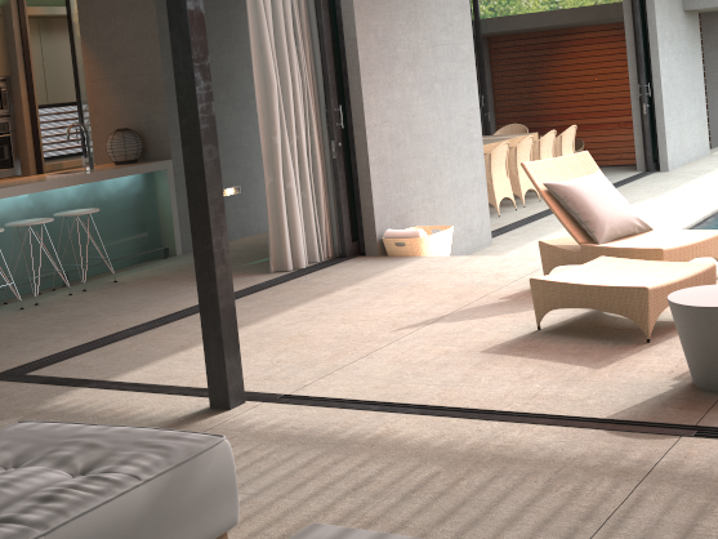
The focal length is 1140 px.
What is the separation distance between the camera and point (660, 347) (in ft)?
19.2

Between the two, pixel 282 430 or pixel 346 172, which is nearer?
pixel 282 430

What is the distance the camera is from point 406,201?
10043 mm

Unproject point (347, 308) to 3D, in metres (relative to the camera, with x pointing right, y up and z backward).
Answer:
(-0.08, -0.25, -7.61)

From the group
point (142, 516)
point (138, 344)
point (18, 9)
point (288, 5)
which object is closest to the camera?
point (142, 516)

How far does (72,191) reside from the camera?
983cm

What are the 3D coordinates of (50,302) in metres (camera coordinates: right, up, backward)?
(-2.38, -0.25, -8.91)

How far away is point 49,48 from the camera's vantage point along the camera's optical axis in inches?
484

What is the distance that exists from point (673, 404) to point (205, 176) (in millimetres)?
2309

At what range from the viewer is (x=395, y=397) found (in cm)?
546

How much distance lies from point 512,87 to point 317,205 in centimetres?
1360

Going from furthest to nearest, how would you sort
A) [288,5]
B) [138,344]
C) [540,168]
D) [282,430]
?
[288,5]
[540,168]
[138,344]
[282,430]

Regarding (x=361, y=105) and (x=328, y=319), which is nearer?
(x=328, y=319)

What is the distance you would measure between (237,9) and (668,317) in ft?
21.3

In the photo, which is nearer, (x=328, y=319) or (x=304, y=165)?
(x=328, y=319)

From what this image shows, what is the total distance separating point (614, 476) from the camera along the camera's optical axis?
13.6 feet

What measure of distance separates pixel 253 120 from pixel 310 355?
566 centimetres

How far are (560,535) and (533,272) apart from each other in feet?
15.2

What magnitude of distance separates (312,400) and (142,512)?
216 centimetres

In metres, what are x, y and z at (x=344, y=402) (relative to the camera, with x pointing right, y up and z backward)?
(-0.06, -0.61, -5.40)

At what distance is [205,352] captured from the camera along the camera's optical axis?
18.0 ft

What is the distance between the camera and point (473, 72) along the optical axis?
36.6 feet

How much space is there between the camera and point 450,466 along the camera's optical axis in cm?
441
